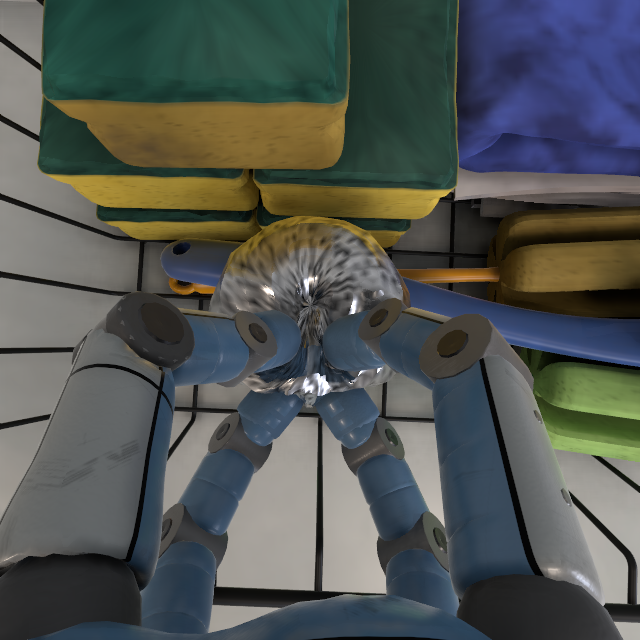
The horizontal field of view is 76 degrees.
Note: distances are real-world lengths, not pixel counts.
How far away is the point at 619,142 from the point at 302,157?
11.7 cm

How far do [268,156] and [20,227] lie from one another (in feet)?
0.562

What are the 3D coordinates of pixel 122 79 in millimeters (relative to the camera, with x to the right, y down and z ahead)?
(-39, -48, 81)

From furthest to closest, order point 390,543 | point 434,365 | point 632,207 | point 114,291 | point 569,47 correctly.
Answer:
point 114,291, point 632,207, point 569,47, point 390,543, point 434,365

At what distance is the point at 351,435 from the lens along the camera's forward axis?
0.117m

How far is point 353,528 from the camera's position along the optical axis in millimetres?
205

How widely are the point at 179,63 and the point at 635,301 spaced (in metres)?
0.183

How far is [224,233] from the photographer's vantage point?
0.619ft

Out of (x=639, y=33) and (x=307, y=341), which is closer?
(x=307, y=341)

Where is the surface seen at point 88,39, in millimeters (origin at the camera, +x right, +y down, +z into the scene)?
(-46, -56, 81)

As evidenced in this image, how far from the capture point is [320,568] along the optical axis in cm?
12.3

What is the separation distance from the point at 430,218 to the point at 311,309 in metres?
0.117

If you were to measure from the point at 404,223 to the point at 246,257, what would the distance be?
7.4 centimetres

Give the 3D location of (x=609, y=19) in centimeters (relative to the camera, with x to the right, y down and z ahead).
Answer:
(10.4, -10.8, 14.7)

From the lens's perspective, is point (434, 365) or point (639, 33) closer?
point (434, 365)

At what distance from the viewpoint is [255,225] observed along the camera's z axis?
18.5cm

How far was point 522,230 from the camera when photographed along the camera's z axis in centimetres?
17.1

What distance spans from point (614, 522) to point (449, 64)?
0.226 meters

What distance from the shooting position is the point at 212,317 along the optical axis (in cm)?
8.6

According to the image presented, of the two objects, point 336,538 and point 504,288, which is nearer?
point 504,288

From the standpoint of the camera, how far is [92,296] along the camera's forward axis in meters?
0.209

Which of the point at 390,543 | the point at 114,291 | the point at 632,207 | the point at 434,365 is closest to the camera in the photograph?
the point at 434,365

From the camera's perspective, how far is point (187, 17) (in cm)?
8.1
